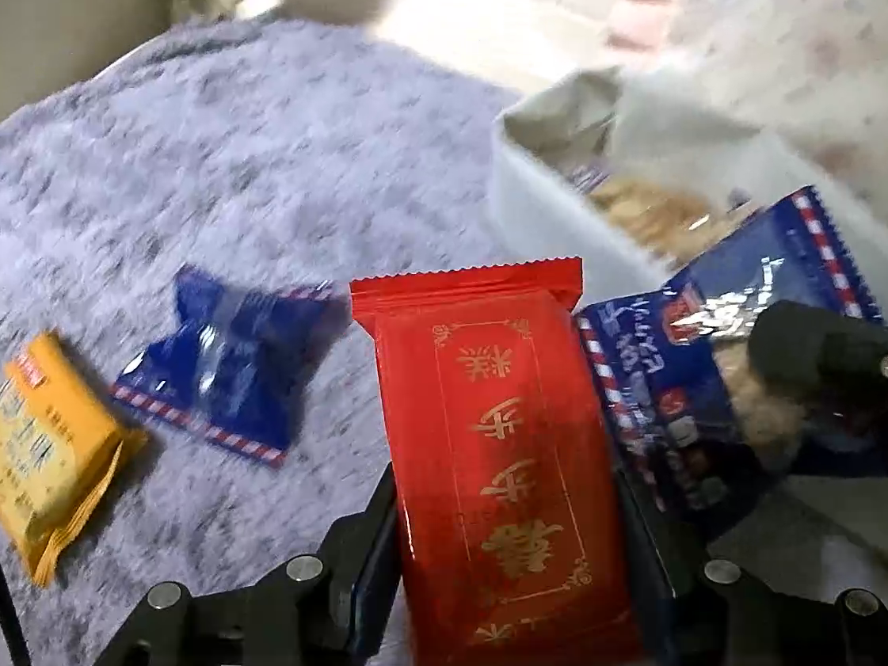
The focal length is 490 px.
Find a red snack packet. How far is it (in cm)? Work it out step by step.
Pixel: (504, 447)
Edge pixels: (396, 491), (612, 462)
Apparent span = √((612 − 396)² + (491 − 462)²) = 218 px
True span ≈ 5.0 cm
Distance from the camera = focal length × true span / apparent span = 490 × 5.0 / 218 = 11.2 cm
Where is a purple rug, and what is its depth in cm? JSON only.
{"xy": [188, 194], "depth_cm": 23.0}
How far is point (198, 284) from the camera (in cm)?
17.6
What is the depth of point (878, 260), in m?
0.23
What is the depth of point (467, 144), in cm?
32.5
